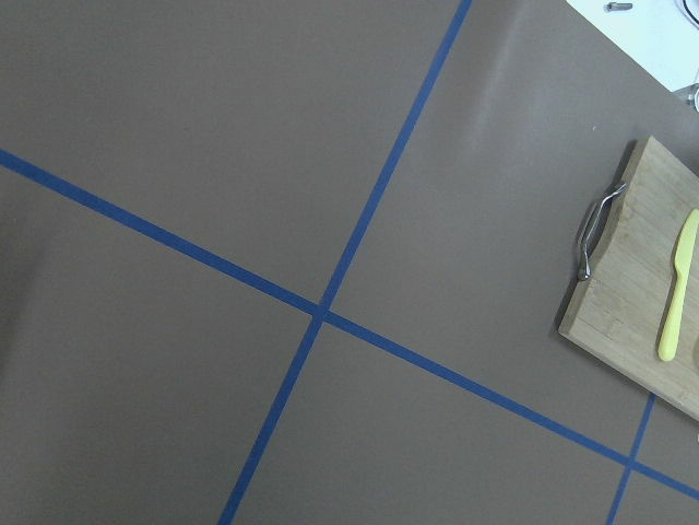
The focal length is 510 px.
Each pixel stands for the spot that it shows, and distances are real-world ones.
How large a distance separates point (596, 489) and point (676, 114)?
429 mm

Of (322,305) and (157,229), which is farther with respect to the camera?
(322,305)

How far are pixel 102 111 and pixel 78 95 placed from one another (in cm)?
1.8

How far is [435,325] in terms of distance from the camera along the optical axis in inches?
18.53

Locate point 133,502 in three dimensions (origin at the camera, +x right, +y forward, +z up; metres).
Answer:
(-0.163, 0.382, -0.178)

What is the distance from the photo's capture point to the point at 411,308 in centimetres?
46.2

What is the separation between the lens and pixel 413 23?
1.510ft

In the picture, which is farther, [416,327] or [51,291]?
[416,327]

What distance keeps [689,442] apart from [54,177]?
70.4 cm

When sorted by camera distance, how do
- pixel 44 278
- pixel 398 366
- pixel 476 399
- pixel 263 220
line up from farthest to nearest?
pixel 476 399 > pixel 398 366 > pixel 263 220 > pixel 44 278

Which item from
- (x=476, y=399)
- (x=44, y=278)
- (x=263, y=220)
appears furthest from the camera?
(x=476, y=399)

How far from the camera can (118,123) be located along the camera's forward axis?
1.232ft

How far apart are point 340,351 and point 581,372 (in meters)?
0.271

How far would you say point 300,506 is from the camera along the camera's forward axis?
16.82 inches

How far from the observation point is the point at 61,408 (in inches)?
14.33

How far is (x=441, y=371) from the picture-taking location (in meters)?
0.474

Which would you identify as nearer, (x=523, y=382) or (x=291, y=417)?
(x=291, y=417)

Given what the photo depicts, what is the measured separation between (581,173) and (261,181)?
1.103 ft

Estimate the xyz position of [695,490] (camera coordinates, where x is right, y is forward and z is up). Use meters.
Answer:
(0.408, 0.596, -0.266)

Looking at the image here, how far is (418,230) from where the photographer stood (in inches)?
18.27

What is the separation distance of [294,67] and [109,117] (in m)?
0.150

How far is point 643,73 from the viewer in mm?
563

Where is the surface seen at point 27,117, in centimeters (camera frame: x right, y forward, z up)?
(-22.6, 35.5, 10.4)
